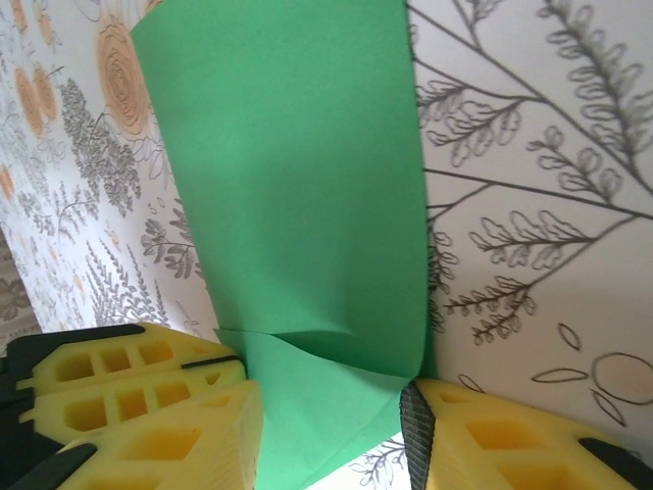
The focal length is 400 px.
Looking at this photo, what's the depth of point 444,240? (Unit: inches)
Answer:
3.0
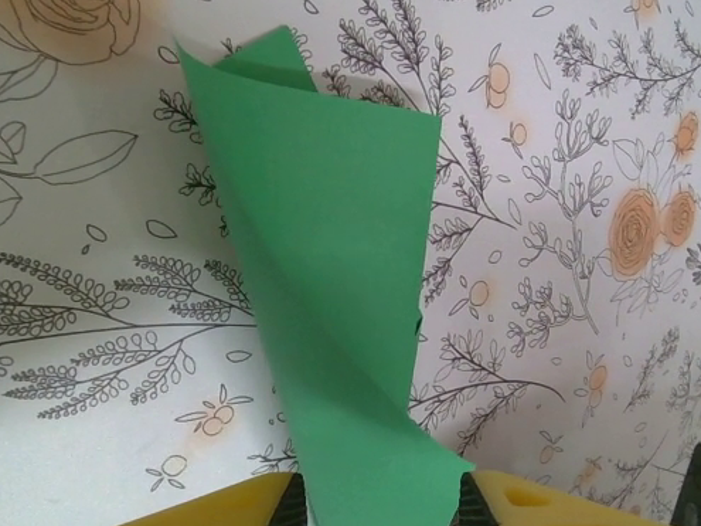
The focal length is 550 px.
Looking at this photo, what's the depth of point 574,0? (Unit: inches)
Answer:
7.5
